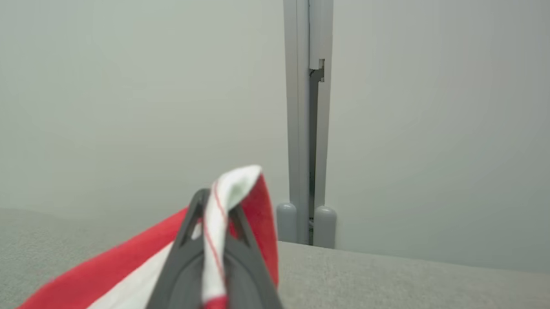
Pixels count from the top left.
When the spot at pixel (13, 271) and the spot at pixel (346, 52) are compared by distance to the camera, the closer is the spot at pixel (13, 271).
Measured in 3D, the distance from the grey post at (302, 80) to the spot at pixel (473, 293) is 0.355 m.
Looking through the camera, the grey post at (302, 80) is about 0.517 m away.
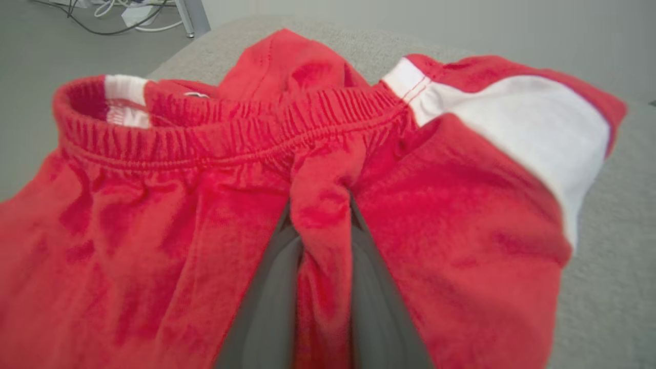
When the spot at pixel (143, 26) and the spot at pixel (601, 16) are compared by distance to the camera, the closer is the spot at pixel (601, 16).
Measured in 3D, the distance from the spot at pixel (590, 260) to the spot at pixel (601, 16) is 0.440 m.
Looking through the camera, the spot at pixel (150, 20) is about 0.906 m away.
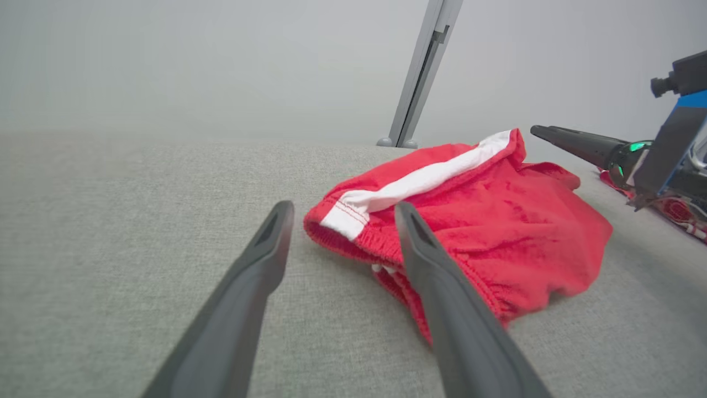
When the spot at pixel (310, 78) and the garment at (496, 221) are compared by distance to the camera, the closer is the garment at (496, 221).
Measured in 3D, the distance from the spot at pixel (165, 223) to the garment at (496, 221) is 0.239 m.
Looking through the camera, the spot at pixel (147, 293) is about 0.149 m away.
